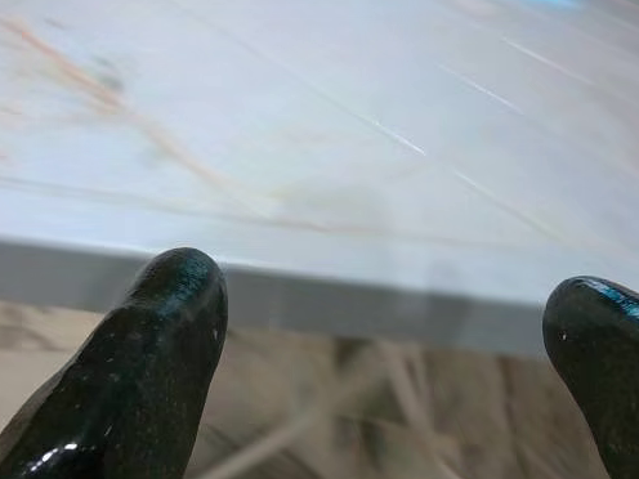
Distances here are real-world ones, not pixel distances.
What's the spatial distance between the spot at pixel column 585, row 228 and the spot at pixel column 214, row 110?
approx. 21.9 cm
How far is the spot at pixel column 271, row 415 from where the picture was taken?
approx. 91.0 cm
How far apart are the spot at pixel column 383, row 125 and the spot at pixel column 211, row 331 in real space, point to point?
approx. 25.3 cm
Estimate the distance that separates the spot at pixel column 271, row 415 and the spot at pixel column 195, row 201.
approx. 73.9 cm
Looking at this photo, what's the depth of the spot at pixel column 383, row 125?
approx. 32.4 cm
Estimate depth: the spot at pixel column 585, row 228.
approx. 28.1 cm
